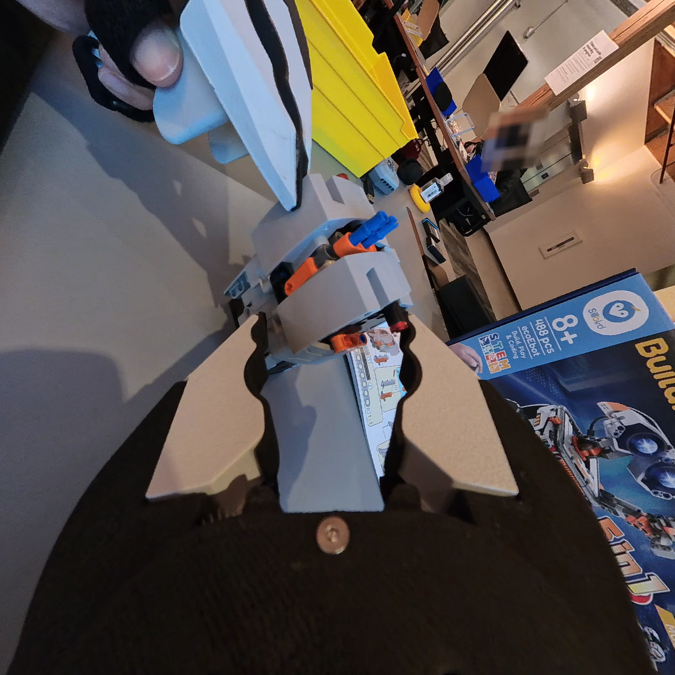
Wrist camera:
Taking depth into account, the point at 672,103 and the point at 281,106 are 7.499 metres apart.
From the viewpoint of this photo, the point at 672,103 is 4.319 metres away.
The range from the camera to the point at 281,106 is 0.106 metres.
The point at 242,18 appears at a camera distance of 0.097 metres.
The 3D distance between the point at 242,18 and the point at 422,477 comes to 0.156 metres.
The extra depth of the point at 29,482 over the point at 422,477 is 0.037 metres.
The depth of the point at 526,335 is 0.327 metres.
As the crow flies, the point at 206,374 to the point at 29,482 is 0.083 metres.
